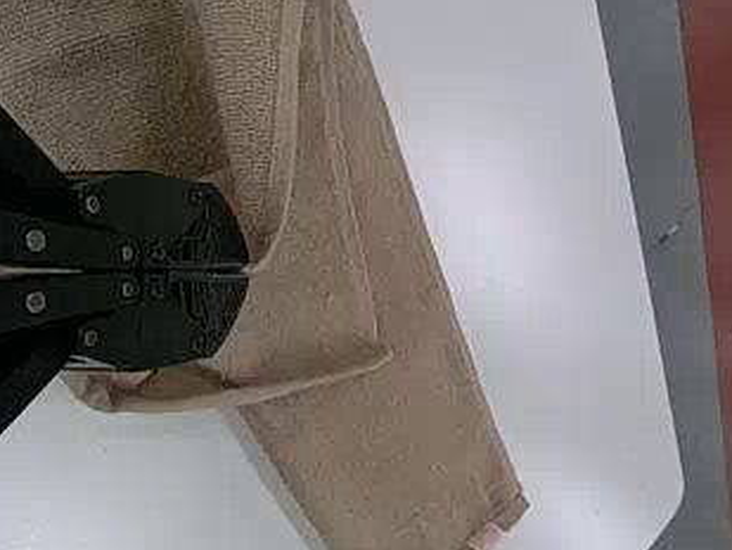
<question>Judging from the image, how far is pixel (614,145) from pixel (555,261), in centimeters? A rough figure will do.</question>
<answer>12</answer>
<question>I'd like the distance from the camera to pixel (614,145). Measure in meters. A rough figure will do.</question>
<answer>0.44</answer>
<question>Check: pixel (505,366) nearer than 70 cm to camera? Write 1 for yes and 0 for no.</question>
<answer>1</answer>
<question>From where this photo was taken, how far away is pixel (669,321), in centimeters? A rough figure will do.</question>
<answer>207</answer>
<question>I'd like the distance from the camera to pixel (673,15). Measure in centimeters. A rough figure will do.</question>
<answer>170</answer>
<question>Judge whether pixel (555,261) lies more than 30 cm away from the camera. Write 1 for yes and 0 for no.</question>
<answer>1</answer>
